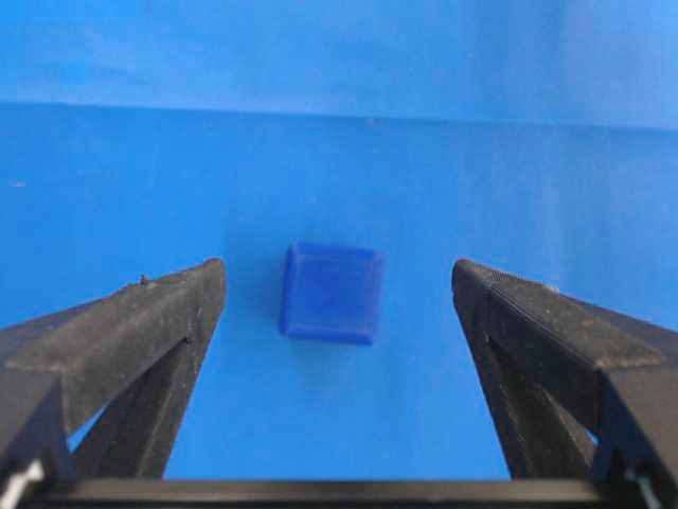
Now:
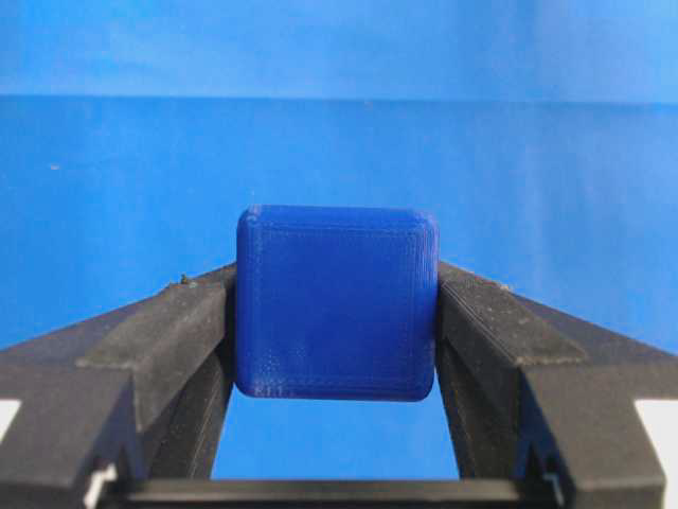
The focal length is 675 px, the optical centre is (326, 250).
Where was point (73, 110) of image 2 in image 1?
[39, 119]
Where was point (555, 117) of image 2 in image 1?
[579, 142]
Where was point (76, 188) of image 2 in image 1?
[41, 207]
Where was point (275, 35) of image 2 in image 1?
[269, 41]
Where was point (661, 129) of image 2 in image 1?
out of view
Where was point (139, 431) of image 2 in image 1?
on the gripper
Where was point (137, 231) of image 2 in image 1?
[107, 258]
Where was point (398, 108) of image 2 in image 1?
[404, 127]
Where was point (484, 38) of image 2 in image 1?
[503, 51]
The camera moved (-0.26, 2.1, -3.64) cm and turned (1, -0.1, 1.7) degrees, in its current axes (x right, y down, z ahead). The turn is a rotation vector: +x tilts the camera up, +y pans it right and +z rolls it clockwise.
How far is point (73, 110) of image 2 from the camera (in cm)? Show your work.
Same point in image 1: (39, 119)
Lens distortion: small
With the camera's turn undone = (39, 119) rotated by (-1, 0.1, -1.7) degrees = (38, 140)
Shift in x = 38 − 73 = -35 px
Pixels from centre = 38 − 326 = -288 px
Depth = (focal length × move right − pixels from centre × move ahead) / shift = (675 × (-0.26) − (-288) × (-3.64)) / (-35) = (-175.5 − 1048.32) / (-35) = -1223.82 / (-35) = 35.0 cm
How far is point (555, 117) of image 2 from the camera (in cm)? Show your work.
Same point in image 1: (579, 142)
Lens distortion: small
With the camera's turn undone = (579, 142) rotated by (-1, 0.1, -1.7) degrees = (577, 147)
Shift in y = 147 − 117 = 30 px
Pixels from centre = 147 − 250 = -103 px
Depth = (focal length × move down − pixels from centre × move ahead) / shift = (675 × 2.1 − (-103) × (-3.64)) / 30 = (1417.5 − 374.92) / 30 = 1042.58 / 30 = 34.8 cm
